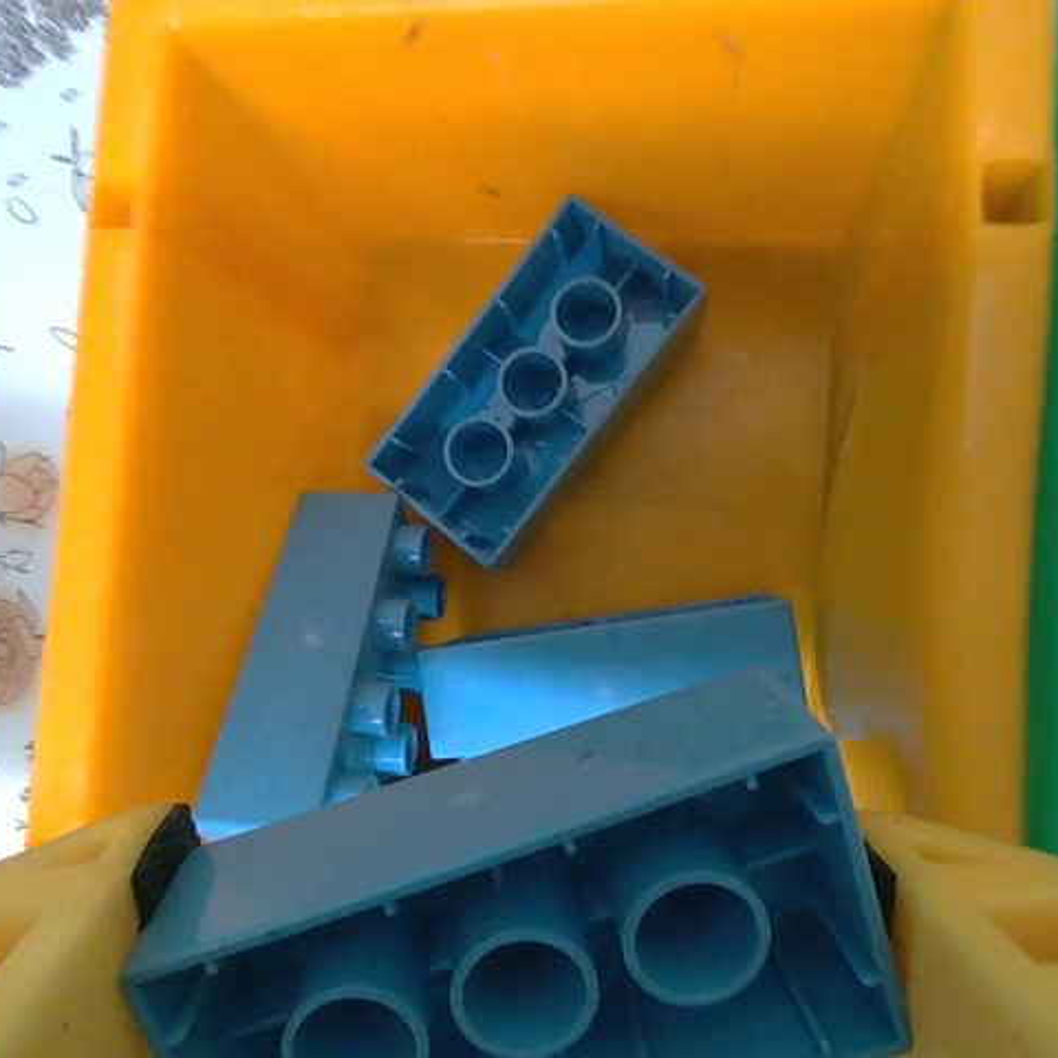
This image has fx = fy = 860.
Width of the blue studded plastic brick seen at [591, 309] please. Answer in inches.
1.2 inches

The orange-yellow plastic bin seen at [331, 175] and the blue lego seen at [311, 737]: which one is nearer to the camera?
the blue lego

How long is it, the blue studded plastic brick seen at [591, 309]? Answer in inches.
2.5 inches

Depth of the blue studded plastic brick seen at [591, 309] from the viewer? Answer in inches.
6.3 inches

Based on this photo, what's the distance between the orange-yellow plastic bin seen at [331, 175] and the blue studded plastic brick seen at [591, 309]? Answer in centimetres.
5.3 centimetres

